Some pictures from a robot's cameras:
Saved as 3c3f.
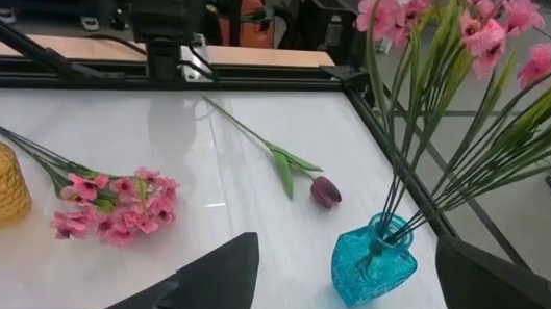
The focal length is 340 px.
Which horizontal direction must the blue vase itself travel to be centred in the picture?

left

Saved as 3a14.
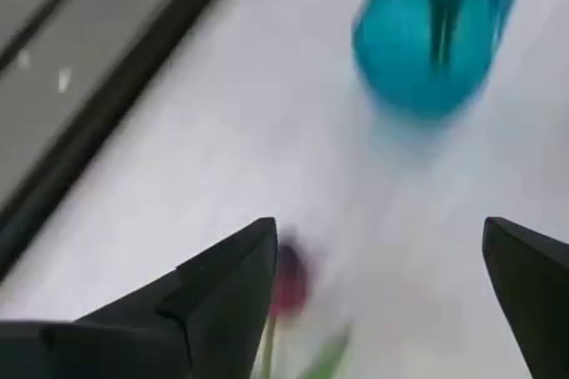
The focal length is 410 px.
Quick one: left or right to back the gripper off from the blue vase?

left

